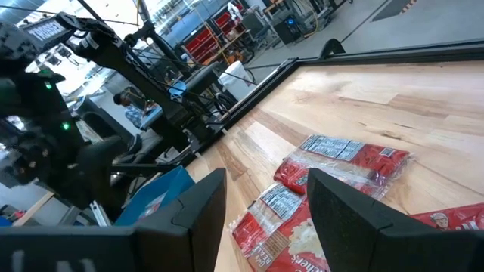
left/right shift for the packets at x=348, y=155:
Right 5.3 in.
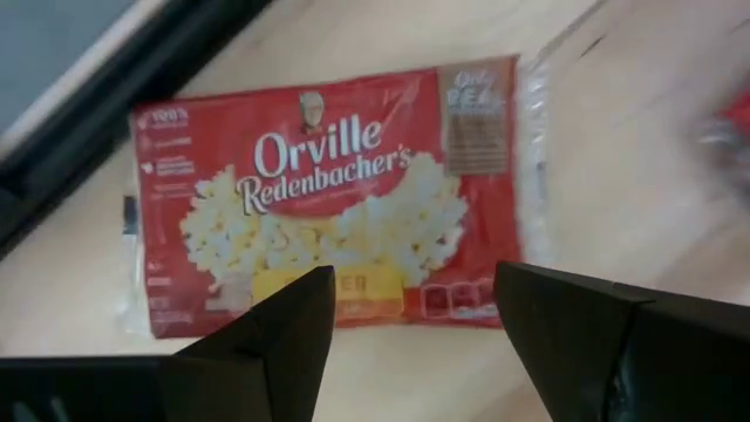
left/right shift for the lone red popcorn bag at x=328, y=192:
Left 1.3 in.
